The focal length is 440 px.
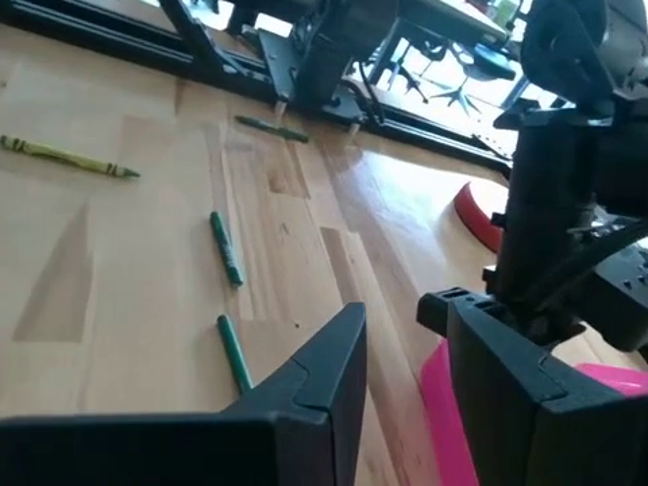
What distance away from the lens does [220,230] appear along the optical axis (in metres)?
0.36

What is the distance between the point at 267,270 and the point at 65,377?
0.15 meters

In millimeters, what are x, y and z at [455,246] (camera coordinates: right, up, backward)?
(155, -4, -504)

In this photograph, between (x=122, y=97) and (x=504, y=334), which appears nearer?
(x=504, y=334)

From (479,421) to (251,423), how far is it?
5.9 centimetres

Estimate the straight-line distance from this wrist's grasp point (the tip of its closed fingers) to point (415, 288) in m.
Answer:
0.32

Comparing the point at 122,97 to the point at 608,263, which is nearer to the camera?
the point at 608,263

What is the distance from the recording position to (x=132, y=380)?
255 millimetres

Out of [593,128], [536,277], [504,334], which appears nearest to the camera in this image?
[504,334]

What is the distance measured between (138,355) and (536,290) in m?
0.24

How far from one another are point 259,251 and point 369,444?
0.17 meters

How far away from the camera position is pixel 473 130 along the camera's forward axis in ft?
2.56

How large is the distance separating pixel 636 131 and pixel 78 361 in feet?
1.06

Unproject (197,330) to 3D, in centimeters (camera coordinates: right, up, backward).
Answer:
(-8.1, -5.7, -29.3)

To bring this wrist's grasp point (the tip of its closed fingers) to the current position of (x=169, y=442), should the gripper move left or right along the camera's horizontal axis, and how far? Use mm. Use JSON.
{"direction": "left", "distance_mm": 33}

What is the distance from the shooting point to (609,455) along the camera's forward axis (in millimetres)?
42

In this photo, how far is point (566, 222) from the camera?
254 millimetres

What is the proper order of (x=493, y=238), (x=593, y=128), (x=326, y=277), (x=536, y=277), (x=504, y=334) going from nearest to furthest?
(x=504, y=334) → (x=593, y=128) → (x=536, y=277) → (x=326, y=277) → (x=493, y=238)

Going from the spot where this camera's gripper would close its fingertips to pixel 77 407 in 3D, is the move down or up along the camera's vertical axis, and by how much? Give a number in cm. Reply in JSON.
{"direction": "down", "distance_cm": 6.5}

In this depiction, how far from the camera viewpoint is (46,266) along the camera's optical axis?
11.19 inches

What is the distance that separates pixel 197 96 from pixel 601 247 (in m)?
0.43

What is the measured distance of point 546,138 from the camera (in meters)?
0.25

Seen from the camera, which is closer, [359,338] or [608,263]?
[359,338]

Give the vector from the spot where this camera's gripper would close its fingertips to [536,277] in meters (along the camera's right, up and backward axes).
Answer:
(0.114, -0.003, -0.159)

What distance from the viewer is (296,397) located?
6.2 cm

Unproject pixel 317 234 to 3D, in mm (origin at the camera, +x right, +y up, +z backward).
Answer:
(-5, 8, -416)

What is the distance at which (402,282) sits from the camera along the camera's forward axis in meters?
0.42
